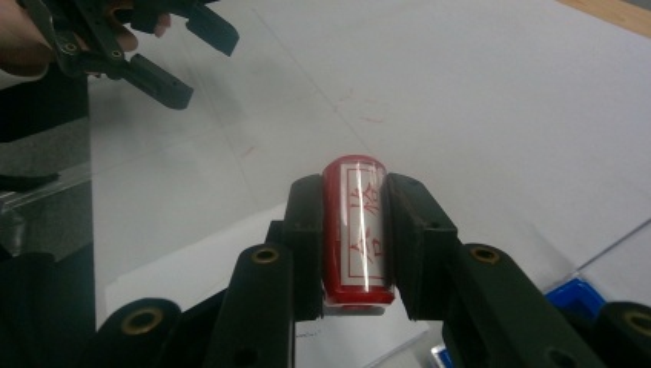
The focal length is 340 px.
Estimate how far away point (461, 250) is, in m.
0.072
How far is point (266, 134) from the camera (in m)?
0.270
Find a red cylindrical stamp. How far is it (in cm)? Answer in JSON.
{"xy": [358, 279], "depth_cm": 8.7}
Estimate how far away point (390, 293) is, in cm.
8.7
